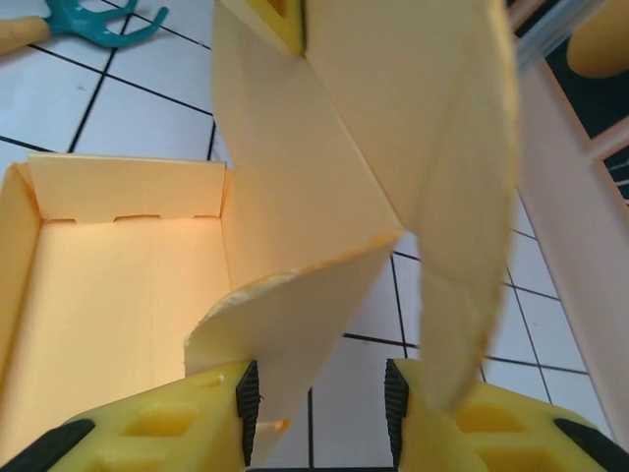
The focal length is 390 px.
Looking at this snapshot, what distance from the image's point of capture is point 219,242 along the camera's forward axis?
0.265 m

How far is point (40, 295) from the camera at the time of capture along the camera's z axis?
0.203 m

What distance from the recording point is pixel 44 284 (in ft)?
0.676

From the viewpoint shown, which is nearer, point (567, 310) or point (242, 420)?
point (242, 420)

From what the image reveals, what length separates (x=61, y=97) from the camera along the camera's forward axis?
0.303m

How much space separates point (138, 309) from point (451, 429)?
0.666 ft

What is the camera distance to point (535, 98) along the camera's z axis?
0.702 meters

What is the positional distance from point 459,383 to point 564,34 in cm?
84.0

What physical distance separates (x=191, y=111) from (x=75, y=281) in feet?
0.690

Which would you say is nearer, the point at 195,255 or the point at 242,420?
the point at 242,420

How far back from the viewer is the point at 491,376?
1.295 ft

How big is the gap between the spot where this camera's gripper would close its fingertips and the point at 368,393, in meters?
0.241

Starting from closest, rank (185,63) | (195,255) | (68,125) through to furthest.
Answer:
1. (195,255)
2. (68,125)
3. (185,63)

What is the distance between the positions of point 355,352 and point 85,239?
0.716 ft

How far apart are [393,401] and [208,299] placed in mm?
173

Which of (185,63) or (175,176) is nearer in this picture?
(175,176)

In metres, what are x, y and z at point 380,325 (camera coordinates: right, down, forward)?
(0.061, 0.078, 0.354)

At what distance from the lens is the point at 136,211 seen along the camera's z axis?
0.789 ft

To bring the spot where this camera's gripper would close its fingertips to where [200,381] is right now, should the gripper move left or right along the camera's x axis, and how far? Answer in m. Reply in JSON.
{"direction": "left", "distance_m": 0.025}

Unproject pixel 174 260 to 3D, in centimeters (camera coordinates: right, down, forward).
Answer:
(-8.9, 1.3, 24.5)

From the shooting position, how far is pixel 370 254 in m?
0.081

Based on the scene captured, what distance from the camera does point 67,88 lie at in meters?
0.310

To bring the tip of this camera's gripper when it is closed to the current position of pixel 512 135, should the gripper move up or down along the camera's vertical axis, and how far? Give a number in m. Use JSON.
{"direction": "up", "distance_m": 0.047}

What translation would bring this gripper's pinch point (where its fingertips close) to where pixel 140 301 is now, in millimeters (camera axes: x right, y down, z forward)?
(-103, 1, 131)

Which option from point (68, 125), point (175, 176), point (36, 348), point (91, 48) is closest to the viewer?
point (36, 348)

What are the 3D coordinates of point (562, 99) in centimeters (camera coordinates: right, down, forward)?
(42.3, -23.9, 65.4)

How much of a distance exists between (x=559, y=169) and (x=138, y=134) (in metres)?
0.625
